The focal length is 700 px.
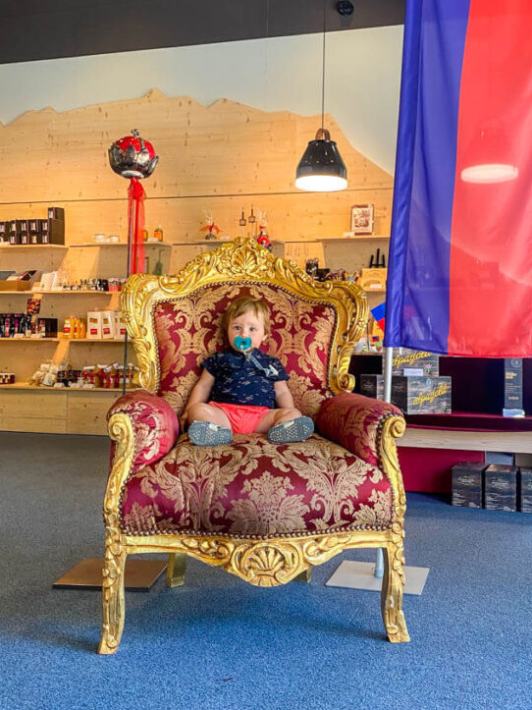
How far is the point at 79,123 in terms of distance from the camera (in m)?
7.32

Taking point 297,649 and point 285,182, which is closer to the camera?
point 297,649

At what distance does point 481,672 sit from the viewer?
201cm

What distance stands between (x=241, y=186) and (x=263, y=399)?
15.0 ft

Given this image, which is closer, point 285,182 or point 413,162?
point 413,162

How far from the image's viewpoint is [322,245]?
6.78 meters

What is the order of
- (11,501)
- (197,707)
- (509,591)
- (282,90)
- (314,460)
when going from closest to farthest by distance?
(197,707) < (314,460) < (509,591) < (11,501) < (282,90)

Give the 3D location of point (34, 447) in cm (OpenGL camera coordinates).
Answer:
(-200, -79, -624)

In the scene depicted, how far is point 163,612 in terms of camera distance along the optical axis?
2.48 meters

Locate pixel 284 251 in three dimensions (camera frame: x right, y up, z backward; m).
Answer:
(0.18, 1.01, -6.84)

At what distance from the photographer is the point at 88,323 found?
7.13m

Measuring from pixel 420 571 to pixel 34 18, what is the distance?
281 inches

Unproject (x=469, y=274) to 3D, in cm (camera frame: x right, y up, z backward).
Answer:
(72, 29, -245)

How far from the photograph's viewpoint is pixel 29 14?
7442 mm

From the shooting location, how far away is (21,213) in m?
7.49

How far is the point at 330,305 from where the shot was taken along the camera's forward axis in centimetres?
292

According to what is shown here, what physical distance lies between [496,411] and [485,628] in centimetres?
216

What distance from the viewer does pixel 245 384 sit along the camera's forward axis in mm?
2755

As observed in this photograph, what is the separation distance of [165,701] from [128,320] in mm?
1422

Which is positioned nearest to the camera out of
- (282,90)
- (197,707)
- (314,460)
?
(197,707)

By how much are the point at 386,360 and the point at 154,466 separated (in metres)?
1.01

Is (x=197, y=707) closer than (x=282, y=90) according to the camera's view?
Yes

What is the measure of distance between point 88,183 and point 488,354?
227 inches
